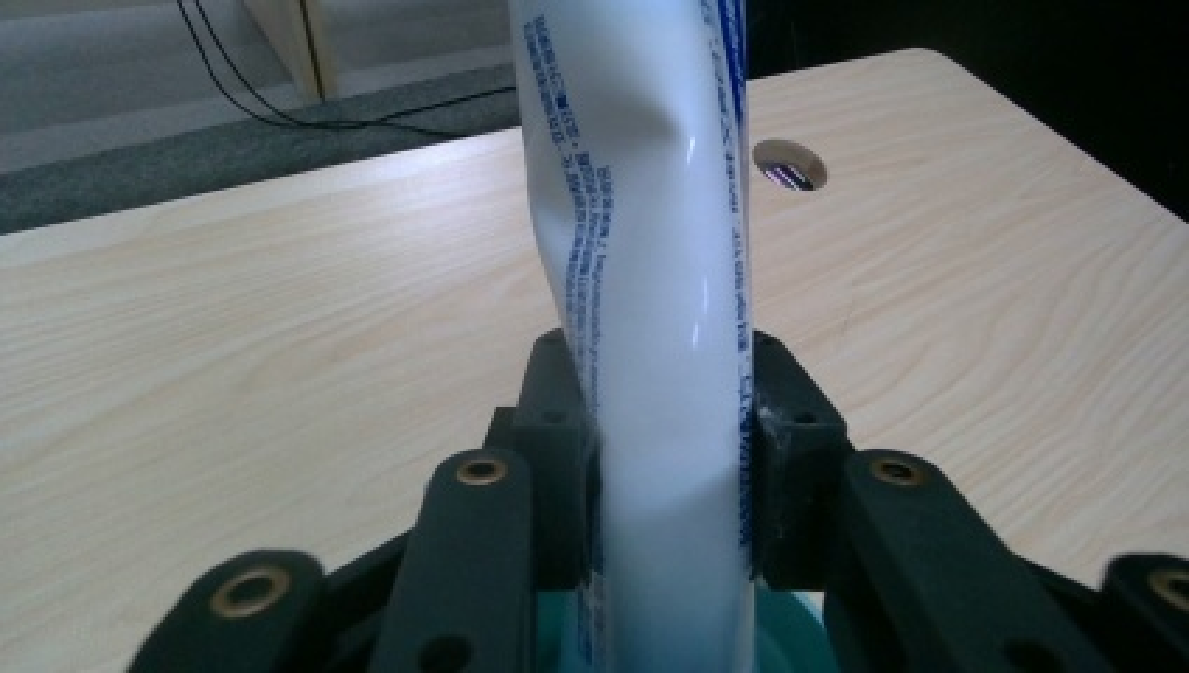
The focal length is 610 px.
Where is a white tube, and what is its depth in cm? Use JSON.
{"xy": [629, 65], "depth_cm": 7.4}
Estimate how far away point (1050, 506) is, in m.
0.263
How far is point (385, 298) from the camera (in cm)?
27.0
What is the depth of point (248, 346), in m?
0.244
